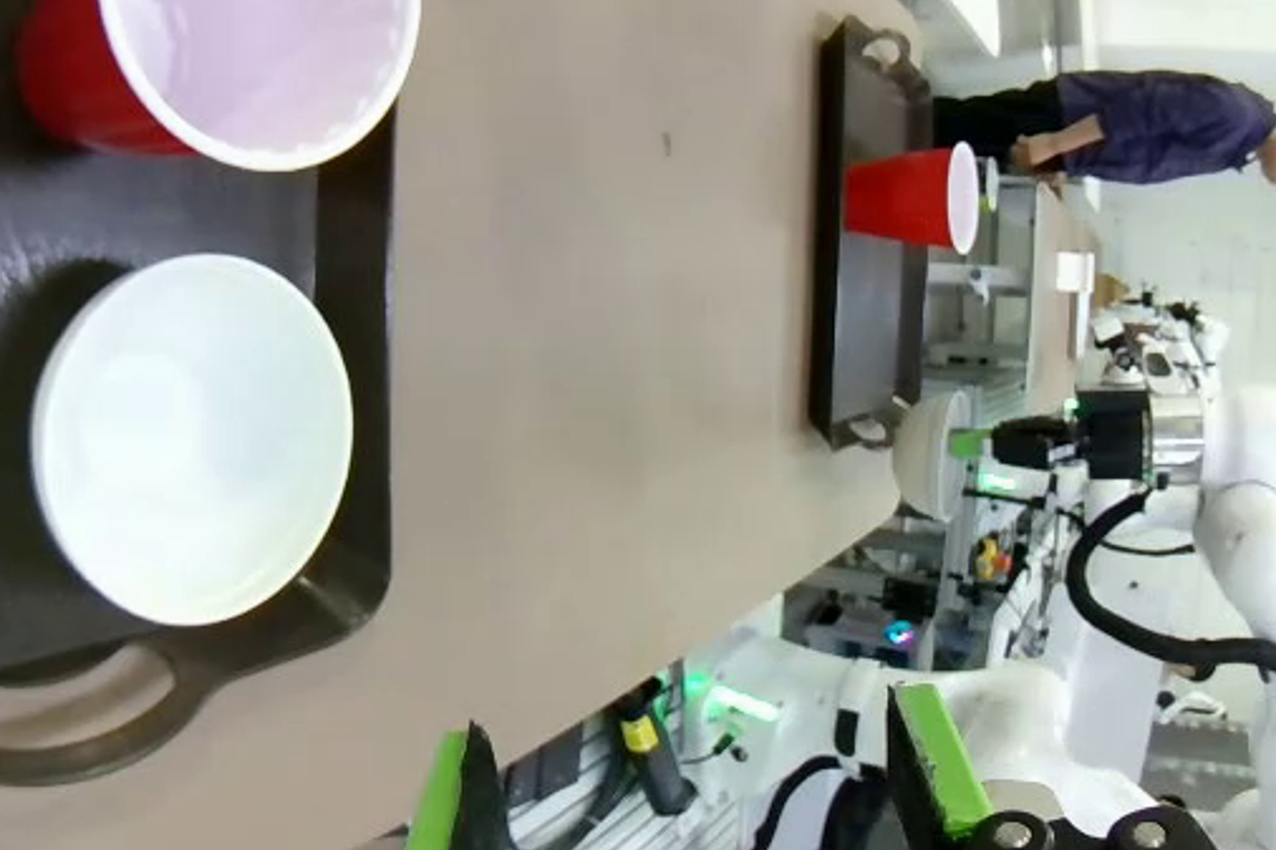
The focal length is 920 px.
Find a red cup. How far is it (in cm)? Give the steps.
Position in the image: (916, 200)
Edges: (910, 155), (910, 243)
Size in pixels = 243 − 155 = 88 px
Actual size ≈ 8.1 cm
Distance from the camera = focal length × actual size ÷ size in pixels = 920 × 8.1 ÷ 88 = 84.7 cm
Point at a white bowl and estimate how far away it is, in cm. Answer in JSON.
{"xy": [192, 409], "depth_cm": 29.4}
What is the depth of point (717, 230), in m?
0.625
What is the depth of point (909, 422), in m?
0.994
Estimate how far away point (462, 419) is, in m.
0.429
